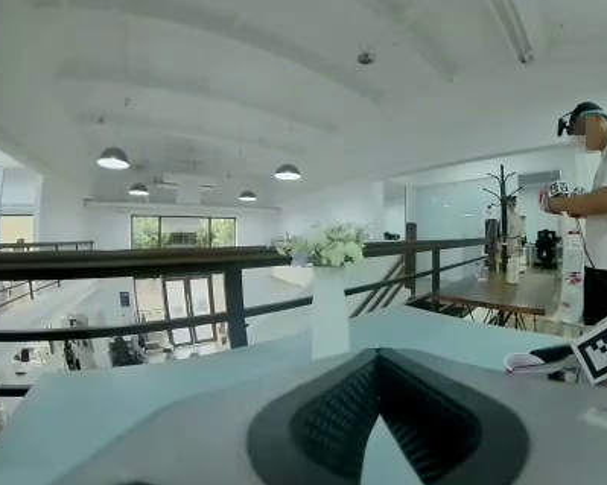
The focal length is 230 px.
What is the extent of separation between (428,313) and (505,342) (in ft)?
1.114

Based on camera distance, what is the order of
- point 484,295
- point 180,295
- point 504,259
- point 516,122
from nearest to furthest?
point 484,295
point 504,259
point 516,122
point 180,295

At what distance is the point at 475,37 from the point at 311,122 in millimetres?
3491

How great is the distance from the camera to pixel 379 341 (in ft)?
2.029

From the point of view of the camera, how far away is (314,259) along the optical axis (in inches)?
19.20

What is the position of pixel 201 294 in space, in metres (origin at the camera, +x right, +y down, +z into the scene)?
(-3.279, 1.606, 7.394)

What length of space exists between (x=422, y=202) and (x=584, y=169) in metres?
3.635

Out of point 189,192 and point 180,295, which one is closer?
point 189,192

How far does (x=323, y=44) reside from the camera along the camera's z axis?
8.649ft

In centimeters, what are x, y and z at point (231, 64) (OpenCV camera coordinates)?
(-125.8, -268.4, 313.8)

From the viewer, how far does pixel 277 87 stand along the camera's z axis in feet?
12.113

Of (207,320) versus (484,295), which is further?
(484,295)

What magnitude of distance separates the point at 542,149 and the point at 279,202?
650.6 cm

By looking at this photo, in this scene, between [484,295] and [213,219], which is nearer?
[484,295]

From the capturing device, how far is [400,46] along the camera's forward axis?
2.359 meters

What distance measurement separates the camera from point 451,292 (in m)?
1.150

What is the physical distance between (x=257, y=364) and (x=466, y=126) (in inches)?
144.06

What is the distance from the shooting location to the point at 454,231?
4.369 metres

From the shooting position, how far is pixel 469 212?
403.9cm

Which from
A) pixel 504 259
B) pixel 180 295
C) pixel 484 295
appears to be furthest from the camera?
pixel 180 295

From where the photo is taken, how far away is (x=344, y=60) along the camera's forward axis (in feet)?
9.438

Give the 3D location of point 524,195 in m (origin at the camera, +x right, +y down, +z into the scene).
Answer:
(4.771, -1.102, 3.495)

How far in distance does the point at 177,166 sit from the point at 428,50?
612.0 centimetres
